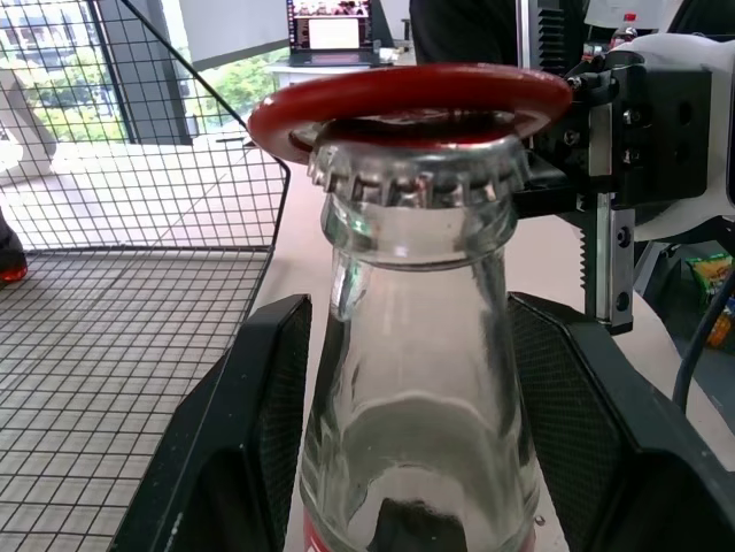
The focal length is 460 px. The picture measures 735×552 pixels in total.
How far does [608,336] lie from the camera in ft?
0.239

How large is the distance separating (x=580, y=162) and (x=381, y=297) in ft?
0.330

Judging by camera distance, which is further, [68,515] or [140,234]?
[140,234]

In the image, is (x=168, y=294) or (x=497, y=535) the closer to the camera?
(x=497, y=535)

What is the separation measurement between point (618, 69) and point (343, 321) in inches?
4.46

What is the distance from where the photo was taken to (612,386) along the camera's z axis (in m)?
0.063

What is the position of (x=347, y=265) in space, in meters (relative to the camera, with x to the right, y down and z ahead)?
(-0.004, -0.002, 0.079)

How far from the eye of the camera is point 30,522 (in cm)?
19.0

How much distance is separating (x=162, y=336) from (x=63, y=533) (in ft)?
0.413

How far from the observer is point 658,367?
9.92 inches

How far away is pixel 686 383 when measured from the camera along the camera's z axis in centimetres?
23.7

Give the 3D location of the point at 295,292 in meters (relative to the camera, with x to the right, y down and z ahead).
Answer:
(-0.052, 0.010, 0.325)

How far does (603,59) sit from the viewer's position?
148 mm

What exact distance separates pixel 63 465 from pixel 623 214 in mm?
260

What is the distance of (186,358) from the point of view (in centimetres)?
27.4

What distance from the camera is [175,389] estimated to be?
253mm

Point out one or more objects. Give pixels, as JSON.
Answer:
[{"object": "bottle", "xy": [419, 380]}]

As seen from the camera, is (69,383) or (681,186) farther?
(69,383)
